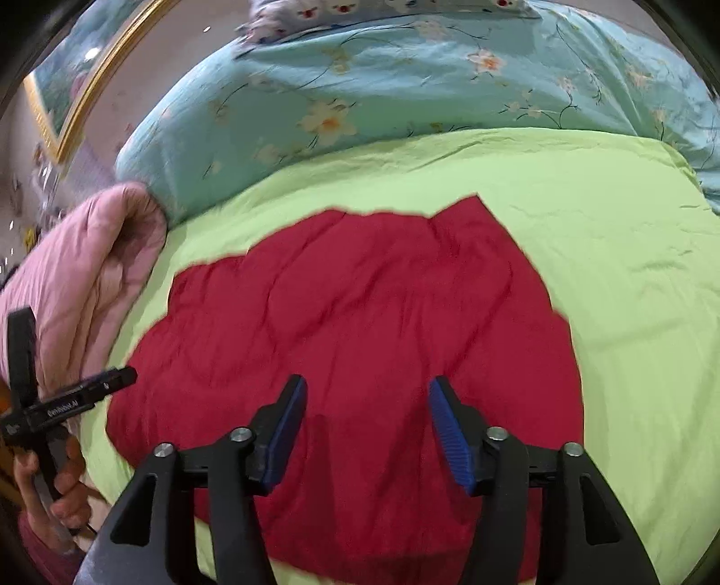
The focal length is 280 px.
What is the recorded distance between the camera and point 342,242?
244 mm

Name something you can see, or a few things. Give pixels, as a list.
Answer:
- gold-framed mirror (72, 90)

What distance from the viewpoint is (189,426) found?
17.3cm

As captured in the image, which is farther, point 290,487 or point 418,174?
point 418,174

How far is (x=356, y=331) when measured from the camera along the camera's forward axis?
18.2cm

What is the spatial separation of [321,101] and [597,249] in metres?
0.504

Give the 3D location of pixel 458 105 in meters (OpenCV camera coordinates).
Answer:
(0.172, -0.373, 0.385)

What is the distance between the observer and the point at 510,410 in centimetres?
12.1

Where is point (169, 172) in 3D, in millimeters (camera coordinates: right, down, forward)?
(-512, -358, 526)

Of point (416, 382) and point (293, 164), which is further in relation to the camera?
point (293, 164)

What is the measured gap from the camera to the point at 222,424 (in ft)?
0.541

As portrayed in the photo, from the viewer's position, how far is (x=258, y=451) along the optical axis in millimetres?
68

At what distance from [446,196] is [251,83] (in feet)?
1.433

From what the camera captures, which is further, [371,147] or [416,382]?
[371,147]

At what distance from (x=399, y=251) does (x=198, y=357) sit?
7.97 inches

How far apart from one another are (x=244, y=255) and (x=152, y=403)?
0.206 m

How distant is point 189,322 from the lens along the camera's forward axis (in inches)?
10.76

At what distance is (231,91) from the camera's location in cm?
38.1
